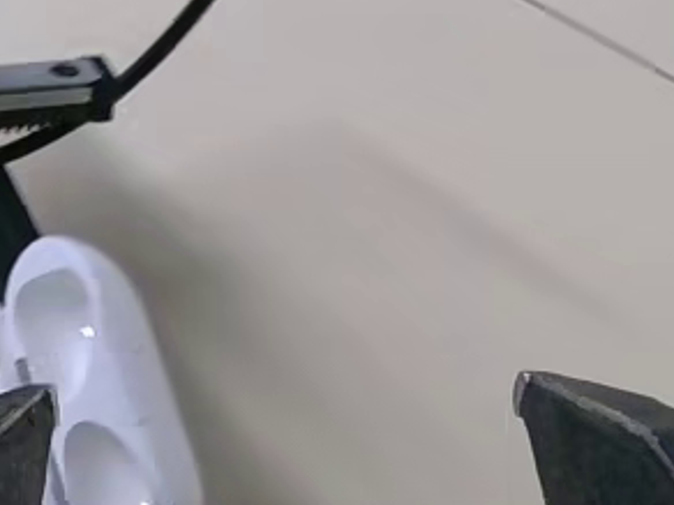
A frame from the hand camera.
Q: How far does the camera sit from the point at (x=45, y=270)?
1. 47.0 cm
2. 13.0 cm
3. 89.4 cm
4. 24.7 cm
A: 2
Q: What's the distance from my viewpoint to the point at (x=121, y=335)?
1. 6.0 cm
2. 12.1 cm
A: 2
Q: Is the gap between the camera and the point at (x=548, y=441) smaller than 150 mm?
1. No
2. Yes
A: 2
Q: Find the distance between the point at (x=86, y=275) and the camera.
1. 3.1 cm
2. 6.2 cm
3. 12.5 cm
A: 3
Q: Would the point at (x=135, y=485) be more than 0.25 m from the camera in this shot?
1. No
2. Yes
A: 1
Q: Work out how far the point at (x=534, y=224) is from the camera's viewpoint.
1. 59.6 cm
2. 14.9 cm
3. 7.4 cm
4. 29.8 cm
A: 4
